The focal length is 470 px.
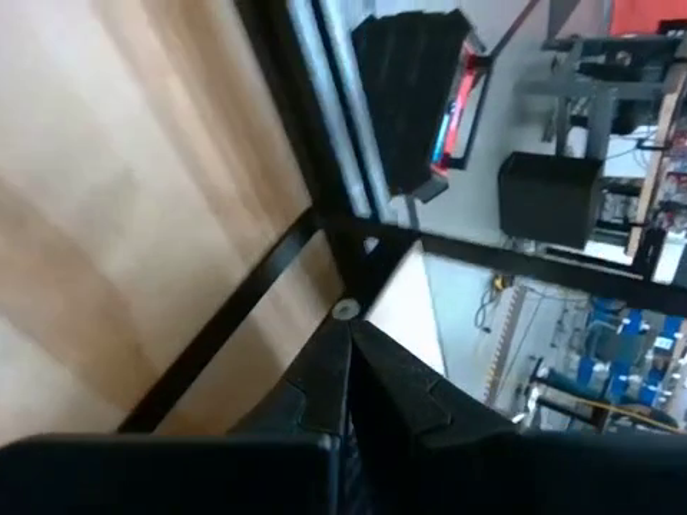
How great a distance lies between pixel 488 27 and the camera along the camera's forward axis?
2.452 m

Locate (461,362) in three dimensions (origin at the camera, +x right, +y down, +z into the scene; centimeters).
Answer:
(85.2, 76.6, 343.3)

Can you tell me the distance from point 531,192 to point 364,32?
1933 mm

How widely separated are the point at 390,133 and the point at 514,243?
2.641 metres

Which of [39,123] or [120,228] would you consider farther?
[120,228]

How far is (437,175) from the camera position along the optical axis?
1.367 m

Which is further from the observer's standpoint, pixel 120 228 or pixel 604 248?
pixel 604 248

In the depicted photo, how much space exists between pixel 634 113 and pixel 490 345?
6.543 ft

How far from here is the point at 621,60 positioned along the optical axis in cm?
307.1

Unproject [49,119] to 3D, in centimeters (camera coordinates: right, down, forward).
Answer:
(-6.2, -2.9, 9.3)

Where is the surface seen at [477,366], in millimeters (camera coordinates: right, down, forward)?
(1066, 880, 3795)

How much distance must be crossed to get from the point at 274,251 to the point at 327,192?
0.097 ft

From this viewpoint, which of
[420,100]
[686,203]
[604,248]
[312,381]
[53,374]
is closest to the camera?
[312,381]

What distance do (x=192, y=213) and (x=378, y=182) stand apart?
75mm

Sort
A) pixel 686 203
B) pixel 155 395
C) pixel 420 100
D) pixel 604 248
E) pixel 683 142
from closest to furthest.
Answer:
pixel 155 395 < pixel 420 100 < pixel 683 142 < pixel 686 203 < pixel 604 248

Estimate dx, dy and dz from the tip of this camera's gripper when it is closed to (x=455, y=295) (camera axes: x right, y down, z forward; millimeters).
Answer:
(709, 223, 2908)

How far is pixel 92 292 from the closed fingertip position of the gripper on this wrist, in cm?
6.5

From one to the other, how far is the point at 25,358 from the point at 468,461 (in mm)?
100

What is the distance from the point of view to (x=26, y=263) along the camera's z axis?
0.096 meters

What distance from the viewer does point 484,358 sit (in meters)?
3.896

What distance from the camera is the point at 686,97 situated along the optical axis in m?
2.814

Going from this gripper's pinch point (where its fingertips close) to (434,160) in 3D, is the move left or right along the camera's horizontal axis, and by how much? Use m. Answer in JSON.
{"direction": "right", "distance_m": 0.261}

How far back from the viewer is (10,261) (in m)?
0.093

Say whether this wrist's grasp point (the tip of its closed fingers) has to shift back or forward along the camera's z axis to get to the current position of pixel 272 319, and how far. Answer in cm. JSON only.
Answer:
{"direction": "forward", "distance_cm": 6.3}

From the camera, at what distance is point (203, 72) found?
0.402 ft

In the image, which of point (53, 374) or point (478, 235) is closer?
point (53, 374)

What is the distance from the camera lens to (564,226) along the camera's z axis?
10.117 feet
